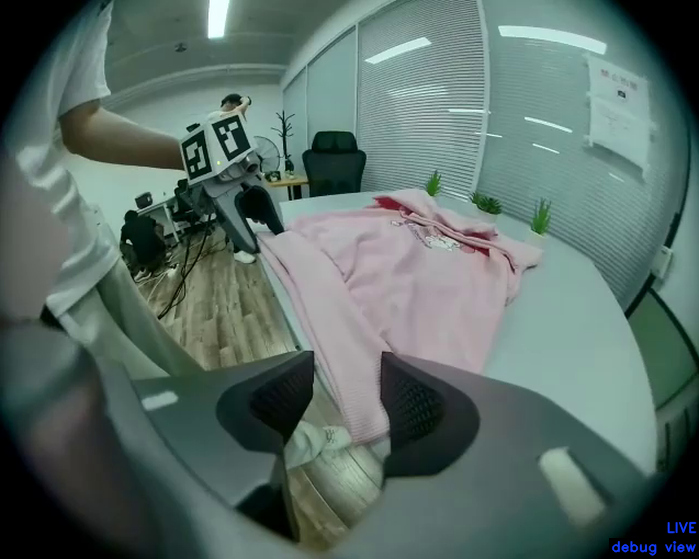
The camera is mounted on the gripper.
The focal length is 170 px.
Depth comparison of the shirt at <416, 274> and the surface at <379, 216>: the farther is the surface at <379, 216>.
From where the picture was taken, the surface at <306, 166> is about 1163 millimetres away.
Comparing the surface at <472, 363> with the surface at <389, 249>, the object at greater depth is the surface at <389, 249>.
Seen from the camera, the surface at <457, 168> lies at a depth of 752 millimetres.
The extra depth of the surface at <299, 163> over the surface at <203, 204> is 2108 millimetres.
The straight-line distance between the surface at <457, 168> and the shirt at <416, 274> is 1014 millimetres.
